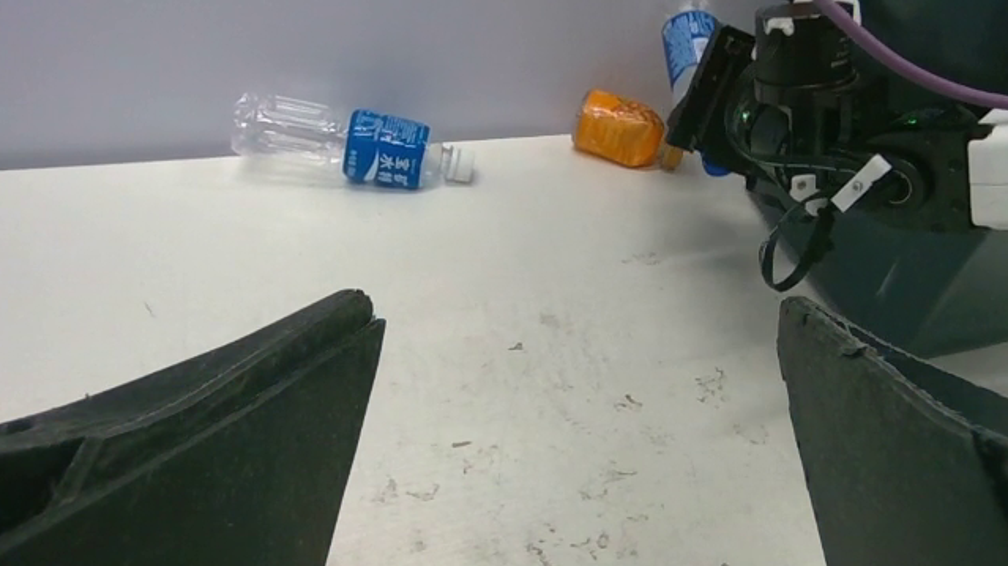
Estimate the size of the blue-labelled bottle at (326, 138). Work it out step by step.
Physical size ≈ 21.3 cm
Opposite edges: (234, 120), (472, 168)
Size in pixels = √((472 − 234)² + (168 − 120)²) = 243 px
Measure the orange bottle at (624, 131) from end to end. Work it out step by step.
Physical size ≈ 9.0 cm
Opposite edges: (579, 117), (662, 144)
Size in pixels = √((662 − 579)² + (144 − 117)²) = 87 px
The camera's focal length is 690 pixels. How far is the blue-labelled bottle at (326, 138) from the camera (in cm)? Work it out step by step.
Depth = focal length × physical size / size in pixels = 690 × 21.3 / 243 = 60.5 cm
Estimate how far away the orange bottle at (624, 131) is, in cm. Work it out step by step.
Depth = focal length × physical size / size in pixels = 690 × 9.0 / 87 = 71.4 cm
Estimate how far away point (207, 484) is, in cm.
8.6
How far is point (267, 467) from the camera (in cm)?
10.1
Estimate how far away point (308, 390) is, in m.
0.114
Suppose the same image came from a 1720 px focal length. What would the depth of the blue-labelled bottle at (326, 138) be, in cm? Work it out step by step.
Depth = focal length × physical size / size in pixels = 1720 × 21.3 / 243 = 150.8 cm
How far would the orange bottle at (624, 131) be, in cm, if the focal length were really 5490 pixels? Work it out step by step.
Depth = focal length × physical size / size in pixels = 5490 × 9.0 / 87 = 567.9 cm
